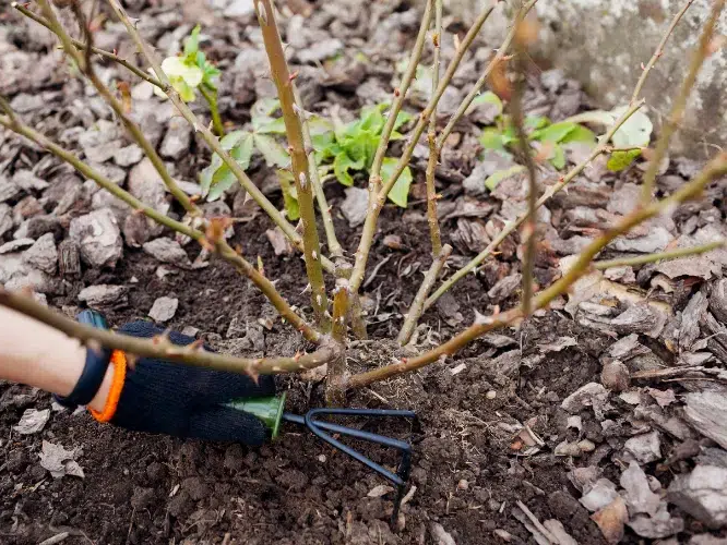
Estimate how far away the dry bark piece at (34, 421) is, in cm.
82.3
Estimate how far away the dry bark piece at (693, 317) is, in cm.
81.7
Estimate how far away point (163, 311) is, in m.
0.908
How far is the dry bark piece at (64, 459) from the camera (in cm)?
79.7
